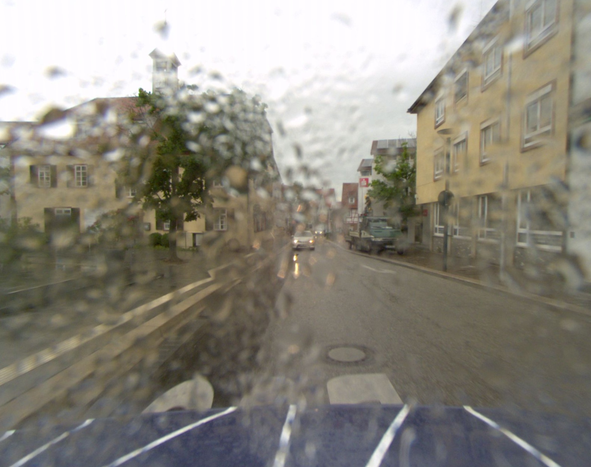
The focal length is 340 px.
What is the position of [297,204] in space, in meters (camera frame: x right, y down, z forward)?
(-0.26, -6.16, 72.05)

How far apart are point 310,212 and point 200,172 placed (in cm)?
6696

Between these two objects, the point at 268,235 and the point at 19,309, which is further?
the point at 268,235

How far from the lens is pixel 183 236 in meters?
22.6

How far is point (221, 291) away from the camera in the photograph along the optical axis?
8861 mm

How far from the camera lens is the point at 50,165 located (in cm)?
2336

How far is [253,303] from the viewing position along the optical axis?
801 centimetres

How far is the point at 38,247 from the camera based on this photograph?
11426 mm

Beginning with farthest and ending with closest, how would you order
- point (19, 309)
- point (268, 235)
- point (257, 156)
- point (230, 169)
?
point (268, 235), point (257, 156), point (230, 169), point (19, 309)

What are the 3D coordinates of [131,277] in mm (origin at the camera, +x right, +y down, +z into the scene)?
(-4932, 1304, 9917)

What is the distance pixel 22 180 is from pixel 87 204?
16.5 ft

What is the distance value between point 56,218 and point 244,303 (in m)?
22.4

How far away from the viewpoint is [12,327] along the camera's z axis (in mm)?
5500

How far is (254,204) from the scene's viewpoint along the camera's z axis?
76.4ft

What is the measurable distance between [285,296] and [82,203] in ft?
69.9

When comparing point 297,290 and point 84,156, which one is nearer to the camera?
point 297,290

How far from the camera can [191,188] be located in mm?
15227

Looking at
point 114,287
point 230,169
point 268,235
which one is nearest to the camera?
point 114,287

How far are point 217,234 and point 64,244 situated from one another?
396 inches

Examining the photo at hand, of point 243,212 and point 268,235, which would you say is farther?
point 268,235

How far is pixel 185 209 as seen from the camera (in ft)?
46.0

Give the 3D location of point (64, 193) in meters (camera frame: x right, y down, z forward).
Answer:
(-16.34, -2.81, 23.41)

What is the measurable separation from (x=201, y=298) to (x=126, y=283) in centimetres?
304
